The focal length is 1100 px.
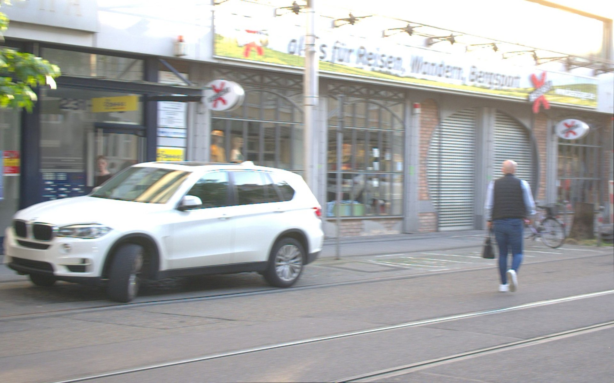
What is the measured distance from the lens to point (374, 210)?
2629 cm

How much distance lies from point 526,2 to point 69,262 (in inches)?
814

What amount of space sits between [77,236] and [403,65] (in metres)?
14.1

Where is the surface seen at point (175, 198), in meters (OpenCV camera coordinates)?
(-1.70, 0.15, 14.36)

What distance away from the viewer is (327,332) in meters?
11.5

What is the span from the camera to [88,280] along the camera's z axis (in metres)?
13.4

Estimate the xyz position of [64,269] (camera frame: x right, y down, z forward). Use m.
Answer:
(-2.89, 0.98, 13.18)

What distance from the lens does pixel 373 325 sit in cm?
1202

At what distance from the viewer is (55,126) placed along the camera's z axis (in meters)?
22.7

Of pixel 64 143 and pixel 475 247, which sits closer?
pixel 64 143

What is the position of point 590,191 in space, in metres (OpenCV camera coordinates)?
(9.08, 0.13, 34.83)

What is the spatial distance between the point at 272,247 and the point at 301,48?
8.67m

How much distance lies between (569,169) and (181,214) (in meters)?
23.5

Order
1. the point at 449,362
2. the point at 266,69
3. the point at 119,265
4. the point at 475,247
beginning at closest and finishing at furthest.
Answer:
the point at 449,362 → the point at 119,265 → the point at 266,69 → the point at 475,247

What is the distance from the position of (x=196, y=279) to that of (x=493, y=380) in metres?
6.32

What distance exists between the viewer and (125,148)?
21.2 metres

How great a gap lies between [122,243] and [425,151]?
15.5m

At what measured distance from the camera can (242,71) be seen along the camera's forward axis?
21.8 metres

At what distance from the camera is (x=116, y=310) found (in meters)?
13.6

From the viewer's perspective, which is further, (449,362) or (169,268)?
(169,268)

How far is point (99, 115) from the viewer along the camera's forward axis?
21870 millimetres

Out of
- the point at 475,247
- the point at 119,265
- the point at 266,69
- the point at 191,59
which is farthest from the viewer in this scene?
the point at 475,247
